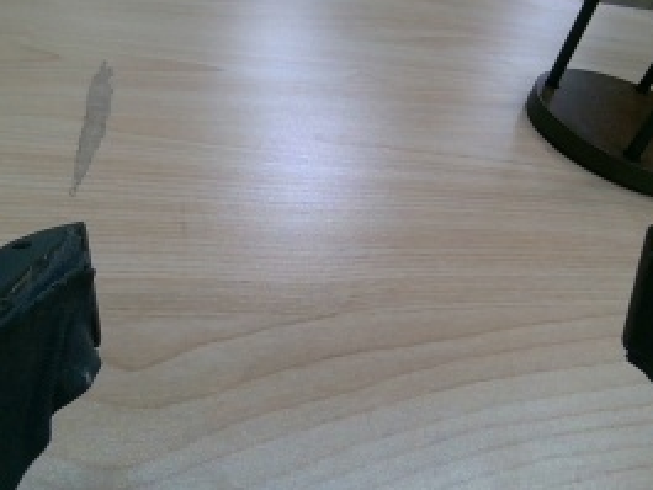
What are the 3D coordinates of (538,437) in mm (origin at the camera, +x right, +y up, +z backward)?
(56, -51, -144)

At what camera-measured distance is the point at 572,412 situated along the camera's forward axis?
152 mm

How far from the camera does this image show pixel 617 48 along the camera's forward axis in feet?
1.327

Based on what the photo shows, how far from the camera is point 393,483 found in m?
0.126

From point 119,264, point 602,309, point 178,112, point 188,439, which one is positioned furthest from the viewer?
point 178,112

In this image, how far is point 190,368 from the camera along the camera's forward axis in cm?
13.6

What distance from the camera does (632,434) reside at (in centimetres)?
15.1

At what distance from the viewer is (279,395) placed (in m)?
0.136

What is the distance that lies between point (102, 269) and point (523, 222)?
0.156 m

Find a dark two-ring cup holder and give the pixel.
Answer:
[634,124]

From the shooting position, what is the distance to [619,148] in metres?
0.252

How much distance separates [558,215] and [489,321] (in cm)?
7.7

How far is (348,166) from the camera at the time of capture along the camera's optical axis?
8.49 inches

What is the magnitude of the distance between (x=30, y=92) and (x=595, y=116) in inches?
10.31

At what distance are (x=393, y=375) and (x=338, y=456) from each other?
0.029 metres

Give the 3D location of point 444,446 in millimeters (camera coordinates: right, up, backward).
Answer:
(29, -50, -136)

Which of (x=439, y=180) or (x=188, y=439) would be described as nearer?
(x=188, y=439)

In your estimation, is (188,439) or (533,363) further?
(533,363)
